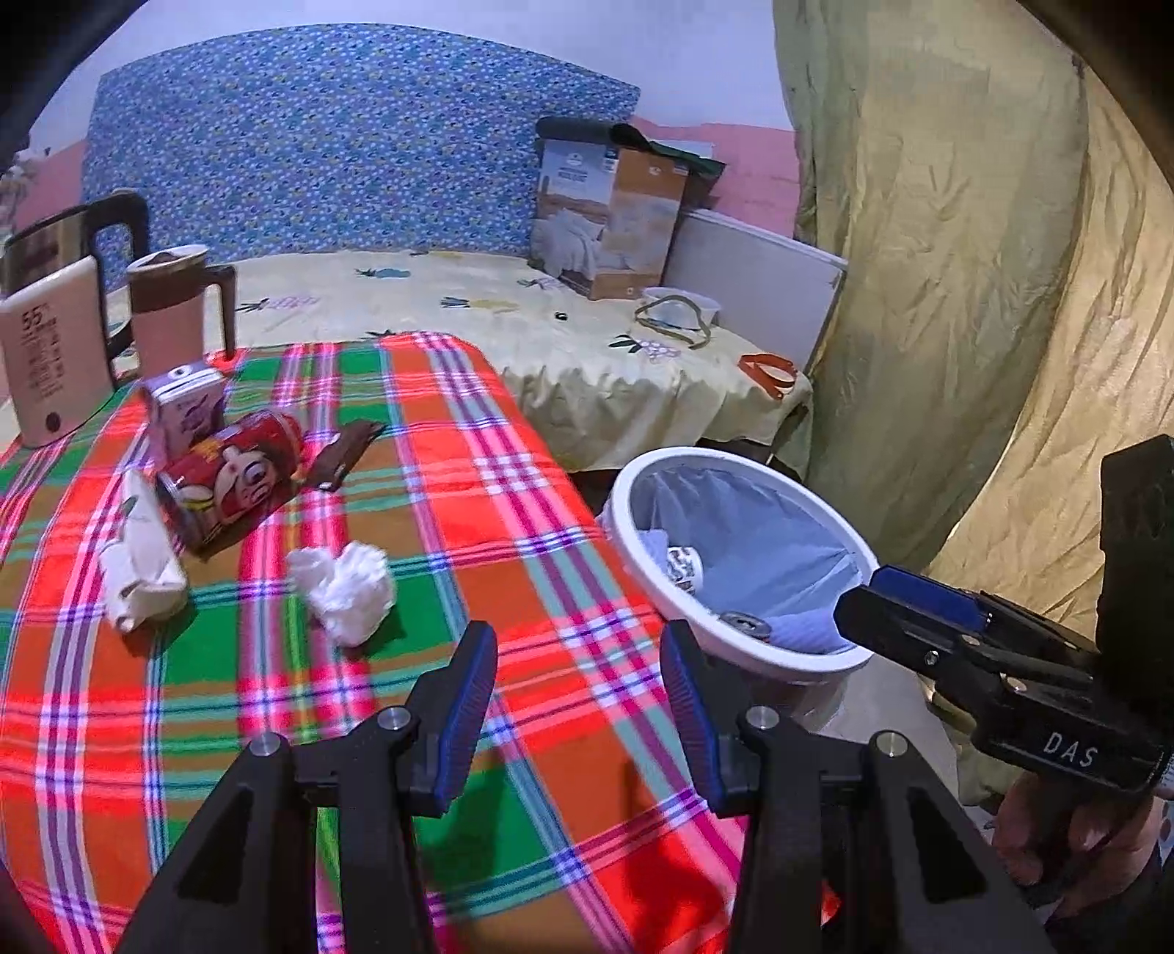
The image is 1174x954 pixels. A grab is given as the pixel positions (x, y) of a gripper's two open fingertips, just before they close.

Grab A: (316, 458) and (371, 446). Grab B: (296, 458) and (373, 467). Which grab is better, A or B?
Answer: B

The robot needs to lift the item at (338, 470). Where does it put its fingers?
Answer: [[318, 446], [370, 455]]

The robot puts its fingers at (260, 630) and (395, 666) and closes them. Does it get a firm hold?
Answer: No

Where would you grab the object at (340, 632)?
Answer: [[286, 638], [418, 589]]

